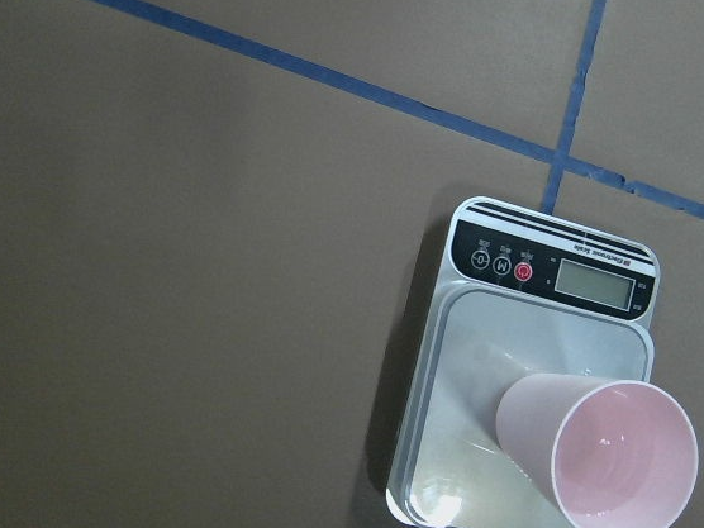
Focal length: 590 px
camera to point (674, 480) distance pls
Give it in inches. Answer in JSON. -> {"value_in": 11.3}
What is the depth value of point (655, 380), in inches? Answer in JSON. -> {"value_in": 16.3}
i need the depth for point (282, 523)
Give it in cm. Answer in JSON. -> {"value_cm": 36.3}
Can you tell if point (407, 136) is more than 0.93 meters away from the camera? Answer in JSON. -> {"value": false}
